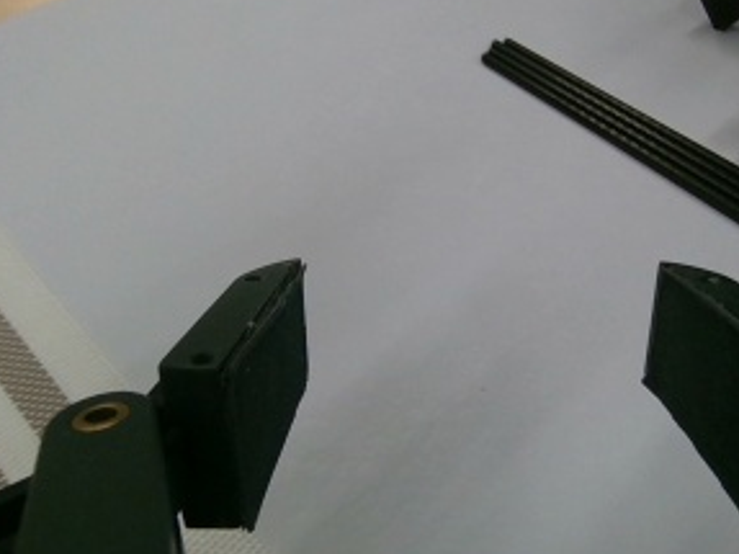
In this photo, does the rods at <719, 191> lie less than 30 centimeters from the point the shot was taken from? yes
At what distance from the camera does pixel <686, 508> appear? About 14.3 centimeters from the camera.
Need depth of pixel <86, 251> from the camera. About 19.8 centimeters.
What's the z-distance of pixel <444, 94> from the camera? It's 23.0 centimeters away.
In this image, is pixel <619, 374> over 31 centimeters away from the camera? no
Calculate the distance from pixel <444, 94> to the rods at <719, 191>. The distance is about 11.4 centimeters.
